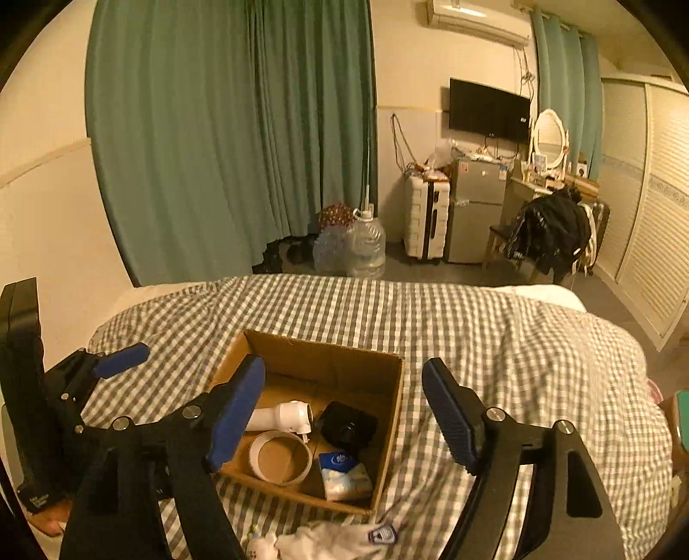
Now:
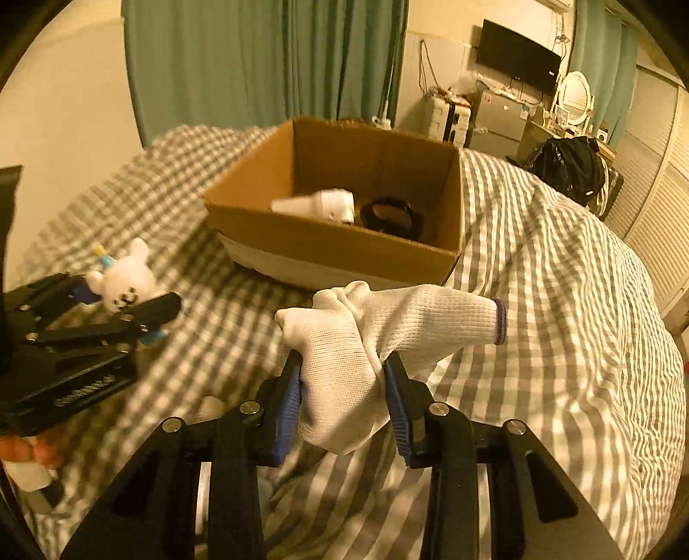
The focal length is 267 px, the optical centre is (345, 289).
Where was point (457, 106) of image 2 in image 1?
[435, 183]
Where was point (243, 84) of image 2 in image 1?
[224, 189]
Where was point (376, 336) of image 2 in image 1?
out of view
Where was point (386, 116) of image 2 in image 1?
[368, 202]
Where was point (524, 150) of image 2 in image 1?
[507, 212]
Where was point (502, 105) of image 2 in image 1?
[480, 171]
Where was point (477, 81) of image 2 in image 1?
[452, 148]
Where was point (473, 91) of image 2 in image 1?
[450, 161]
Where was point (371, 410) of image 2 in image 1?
out of view
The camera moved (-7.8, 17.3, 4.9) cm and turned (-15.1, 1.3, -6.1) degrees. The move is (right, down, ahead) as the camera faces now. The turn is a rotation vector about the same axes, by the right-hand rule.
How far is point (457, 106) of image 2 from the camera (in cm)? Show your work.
In image 1: (435, 183)
Lens distortion: too large to triangulate
Depth ~ 131.5 cm
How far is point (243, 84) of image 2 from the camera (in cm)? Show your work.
In image 1: (224, 189)
Lens distortion: too large to triangulate
Depth ~ 109.6 cm
